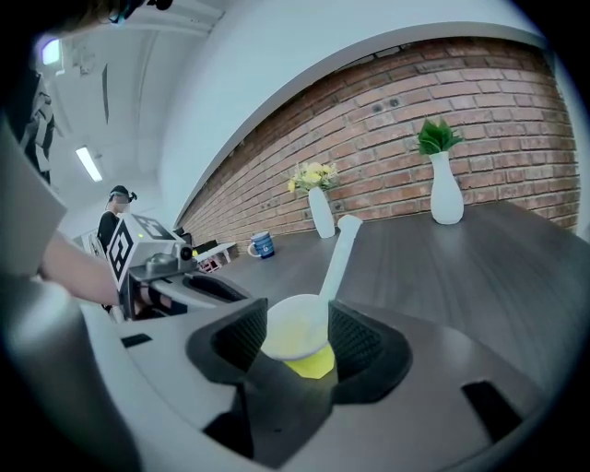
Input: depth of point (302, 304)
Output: Roughly 0.126 meters.
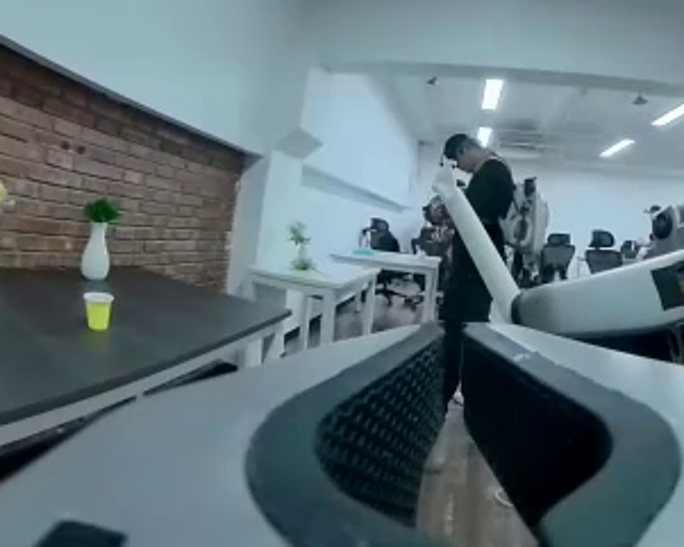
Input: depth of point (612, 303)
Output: Roughly 0.127 meters.
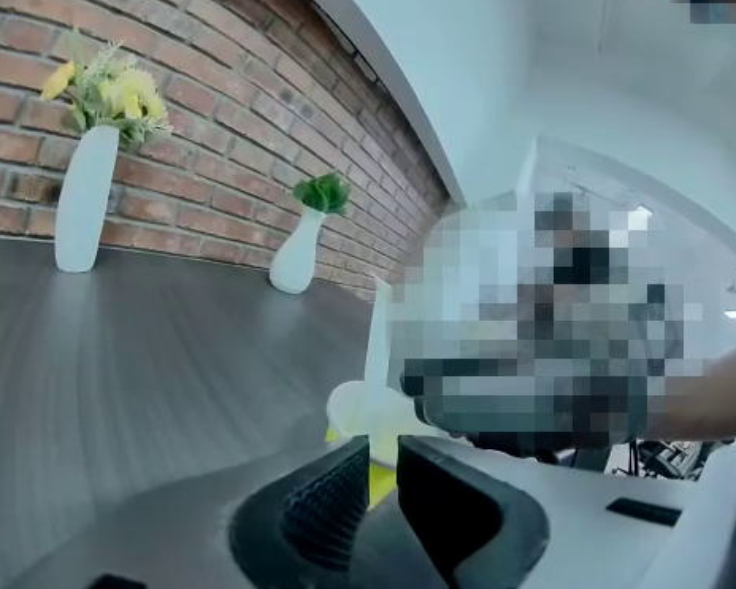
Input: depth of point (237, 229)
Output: Roughly 0.571 meters.
